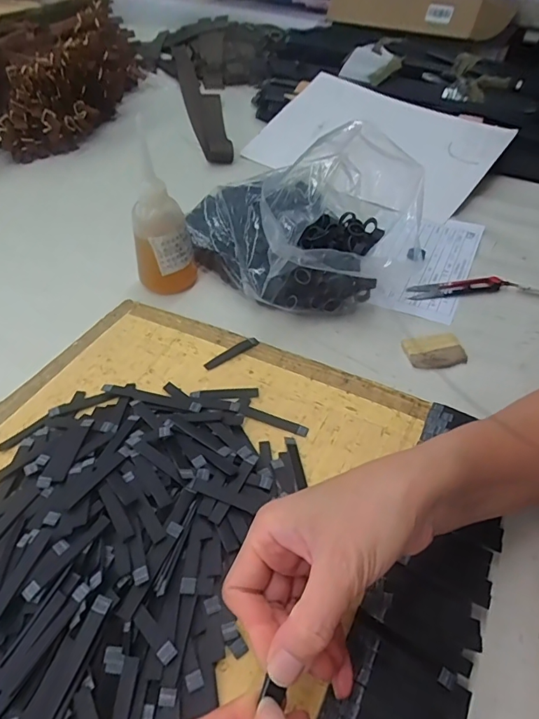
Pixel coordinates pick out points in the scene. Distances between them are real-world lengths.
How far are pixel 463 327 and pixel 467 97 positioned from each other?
1.858 ft

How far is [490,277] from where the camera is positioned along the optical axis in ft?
1.747

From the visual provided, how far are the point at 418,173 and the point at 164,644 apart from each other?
45.3 centimetres

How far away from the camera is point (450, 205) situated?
865mm

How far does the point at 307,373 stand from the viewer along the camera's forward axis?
42.6cm

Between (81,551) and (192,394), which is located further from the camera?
(192,394)

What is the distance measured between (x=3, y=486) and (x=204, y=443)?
5.83 inches

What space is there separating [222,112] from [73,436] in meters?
0.791

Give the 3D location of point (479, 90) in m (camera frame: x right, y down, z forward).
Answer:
(0.374, -0.479, 0.824)

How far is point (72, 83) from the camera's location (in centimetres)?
78.0

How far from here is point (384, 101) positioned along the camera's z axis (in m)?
0.819

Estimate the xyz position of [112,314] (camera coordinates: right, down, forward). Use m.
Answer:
(-0.167, -0.048, 0.492)

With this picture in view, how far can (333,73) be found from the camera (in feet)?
2.838

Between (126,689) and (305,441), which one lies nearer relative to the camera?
(126,689)

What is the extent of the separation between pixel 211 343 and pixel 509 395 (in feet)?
0.933

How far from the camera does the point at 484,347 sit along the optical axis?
18.30 inches

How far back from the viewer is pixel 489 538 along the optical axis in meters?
0.311

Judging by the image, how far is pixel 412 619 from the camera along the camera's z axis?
0.280m

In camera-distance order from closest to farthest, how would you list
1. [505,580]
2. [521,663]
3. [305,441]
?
1. [521,663]
2. [505,580]
3. [305,441]

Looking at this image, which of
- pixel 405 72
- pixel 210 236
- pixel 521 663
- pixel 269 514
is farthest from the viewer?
pixel 405 72

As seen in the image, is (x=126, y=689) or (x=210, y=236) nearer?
(x=126, y=689)

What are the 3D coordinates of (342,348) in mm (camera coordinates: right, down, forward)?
(74, -11, 466)

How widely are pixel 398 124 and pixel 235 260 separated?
1.553 feet
